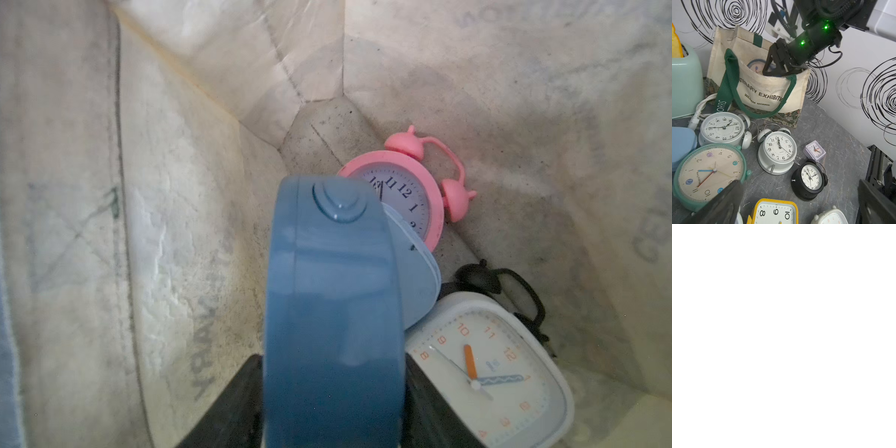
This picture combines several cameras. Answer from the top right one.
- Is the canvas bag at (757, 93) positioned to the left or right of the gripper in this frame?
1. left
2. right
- 1. left
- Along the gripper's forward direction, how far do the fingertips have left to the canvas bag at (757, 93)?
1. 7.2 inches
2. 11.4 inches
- 2. 11.4 inches
